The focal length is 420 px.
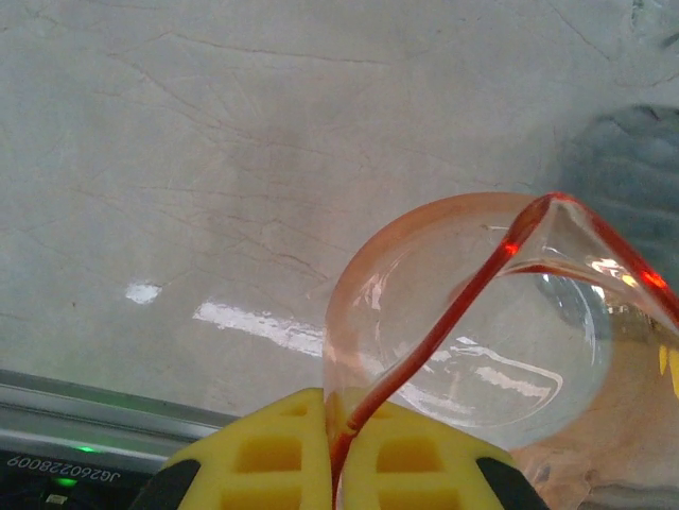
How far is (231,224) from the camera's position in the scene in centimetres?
18.5

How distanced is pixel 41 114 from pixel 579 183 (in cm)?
24.4

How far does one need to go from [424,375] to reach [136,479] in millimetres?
151

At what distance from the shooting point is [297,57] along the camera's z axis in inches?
6.84

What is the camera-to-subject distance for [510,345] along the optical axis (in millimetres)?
208

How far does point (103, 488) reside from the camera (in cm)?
19.6

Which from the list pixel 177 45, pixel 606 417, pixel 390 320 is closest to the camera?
pixel 177 45

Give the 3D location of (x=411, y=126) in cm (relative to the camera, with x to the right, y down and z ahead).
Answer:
(3.5, -5.8, 18.8)

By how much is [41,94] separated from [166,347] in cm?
11.6

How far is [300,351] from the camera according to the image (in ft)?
0.667

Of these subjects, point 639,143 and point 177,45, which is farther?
point 639,143

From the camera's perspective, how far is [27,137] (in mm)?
164

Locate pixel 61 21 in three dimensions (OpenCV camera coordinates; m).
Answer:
(-0.104, -0.090, 0.158)

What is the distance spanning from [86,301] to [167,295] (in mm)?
34

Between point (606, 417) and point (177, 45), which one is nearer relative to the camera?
point (177, 45)

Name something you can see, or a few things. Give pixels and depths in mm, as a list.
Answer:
- orange dripper (467, 329): 203 mm

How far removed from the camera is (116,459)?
0.653ft

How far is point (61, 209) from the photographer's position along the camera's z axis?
0.565 feet
